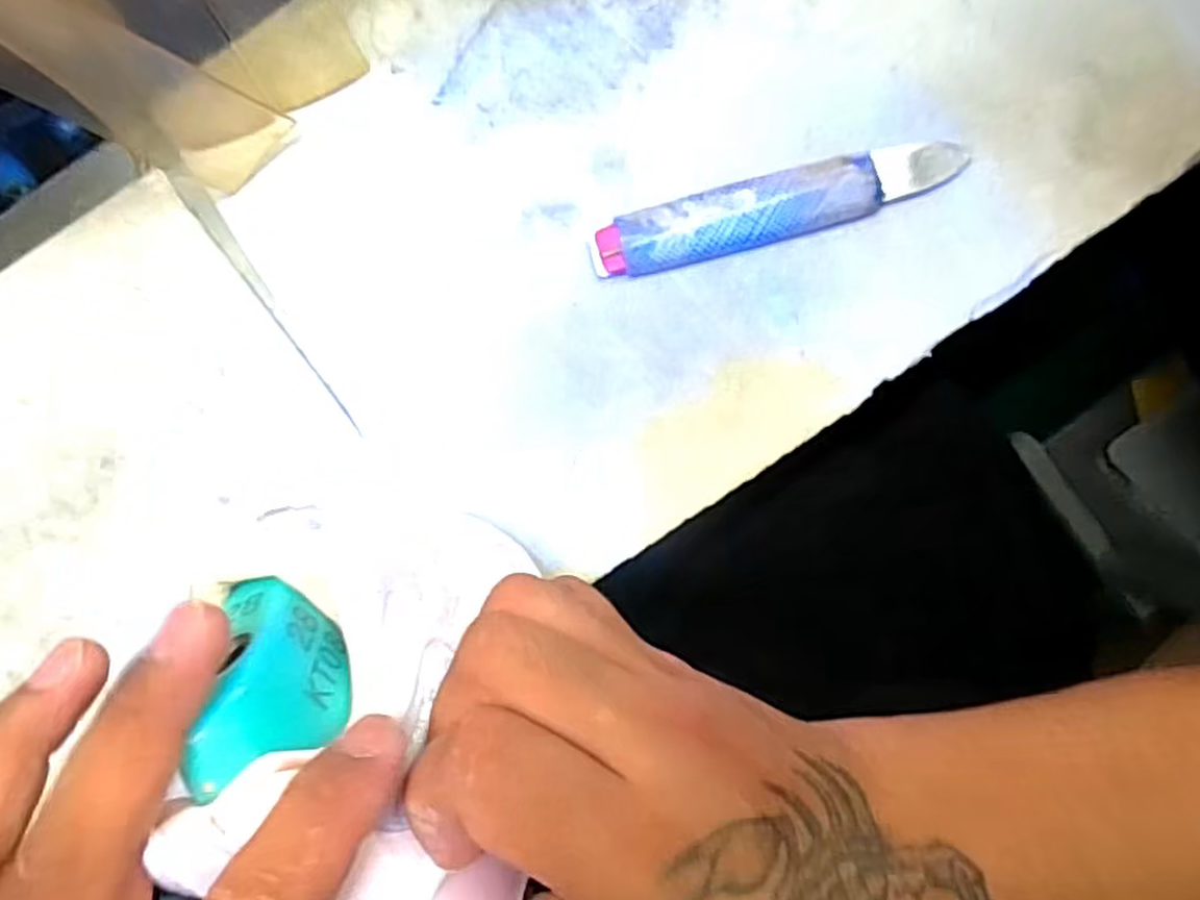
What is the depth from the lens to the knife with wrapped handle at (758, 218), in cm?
34.2
